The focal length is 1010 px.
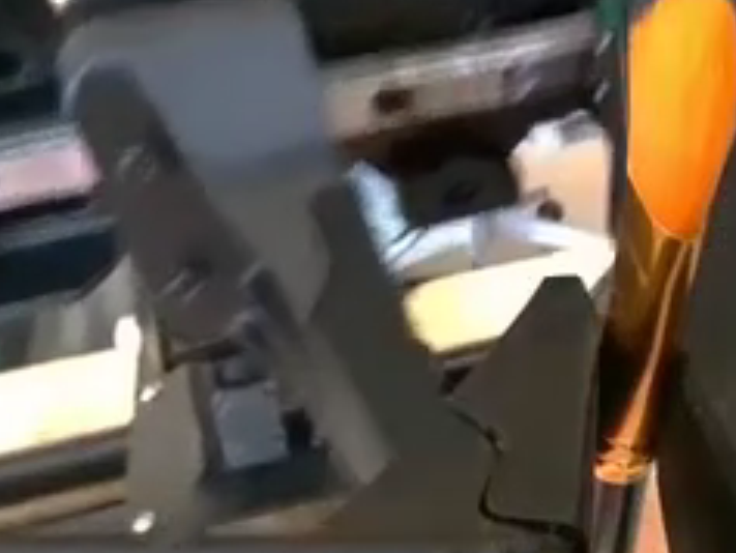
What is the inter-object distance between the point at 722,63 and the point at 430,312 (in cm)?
55.8

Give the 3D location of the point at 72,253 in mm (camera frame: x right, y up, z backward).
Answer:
(-47, 4, -172)

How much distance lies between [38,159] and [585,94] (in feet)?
0.28

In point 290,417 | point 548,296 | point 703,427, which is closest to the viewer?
point 703,427

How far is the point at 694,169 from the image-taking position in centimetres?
8.3

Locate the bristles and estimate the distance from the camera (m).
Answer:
[684,110], 0.081 m

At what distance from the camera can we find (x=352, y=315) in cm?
11.5

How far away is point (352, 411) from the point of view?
0.11 metres

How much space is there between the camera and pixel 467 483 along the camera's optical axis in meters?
0.07

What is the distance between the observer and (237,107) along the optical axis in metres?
0.13

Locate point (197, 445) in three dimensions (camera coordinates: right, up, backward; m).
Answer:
(-0.080, -0.080, -0.517)

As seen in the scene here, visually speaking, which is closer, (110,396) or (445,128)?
(445,128)

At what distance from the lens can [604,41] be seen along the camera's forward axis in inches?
5.98

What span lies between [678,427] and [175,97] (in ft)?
0.24

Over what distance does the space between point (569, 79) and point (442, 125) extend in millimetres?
22

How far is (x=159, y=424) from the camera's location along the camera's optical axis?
54.1cm

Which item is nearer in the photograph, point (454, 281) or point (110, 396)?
point (110, 396)

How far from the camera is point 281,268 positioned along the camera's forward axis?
11.8cm
